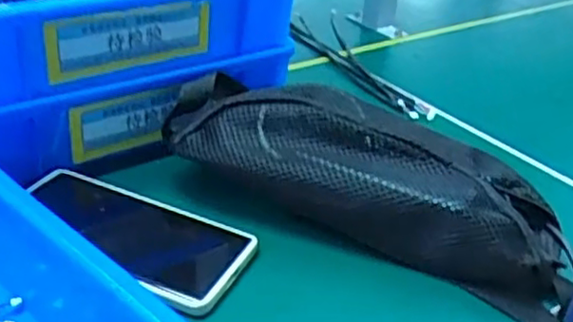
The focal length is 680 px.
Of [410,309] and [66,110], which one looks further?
[66,110]

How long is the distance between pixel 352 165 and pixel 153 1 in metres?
0.19

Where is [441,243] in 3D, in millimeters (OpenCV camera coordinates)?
(100, 54, 440)

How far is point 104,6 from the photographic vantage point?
1.548 feet

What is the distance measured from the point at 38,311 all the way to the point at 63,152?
15.2cm

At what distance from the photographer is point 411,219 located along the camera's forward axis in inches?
17.32

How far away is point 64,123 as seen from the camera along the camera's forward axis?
50.5cm

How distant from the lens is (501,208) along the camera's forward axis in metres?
0.44

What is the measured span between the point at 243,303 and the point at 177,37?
219 mm

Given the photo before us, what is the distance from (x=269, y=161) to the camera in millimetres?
470

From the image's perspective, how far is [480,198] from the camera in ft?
1.46

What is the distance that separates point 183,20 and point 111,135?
106mm

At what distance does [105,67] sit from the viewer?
502mm

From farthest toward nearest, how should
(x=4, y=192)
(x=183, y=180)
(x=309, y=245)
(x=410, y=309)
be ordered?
(x=183, y=180)
(x=309, y=245)
(x=410, y=309)
(x=4, y=192)

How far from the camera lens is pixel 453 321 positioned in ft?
1.38

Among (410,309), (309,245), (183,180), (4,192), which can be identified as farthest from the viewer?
(183,180)

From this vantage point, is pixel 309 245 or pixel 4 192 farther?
pixel 309 245

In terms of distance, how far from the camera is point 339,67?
746 millimetres

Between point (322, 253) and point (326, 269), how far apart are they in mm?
14

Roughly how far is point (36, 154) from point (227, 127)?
0.469ft

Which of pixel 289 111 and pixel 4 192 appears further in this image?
pixel 289 111

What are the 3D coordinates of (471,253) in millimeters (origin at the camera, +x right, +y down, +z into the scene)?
(119, 59, 435)

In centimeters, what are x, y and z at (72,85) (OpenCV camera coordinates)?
(-15.3, -5.4, 49.1)
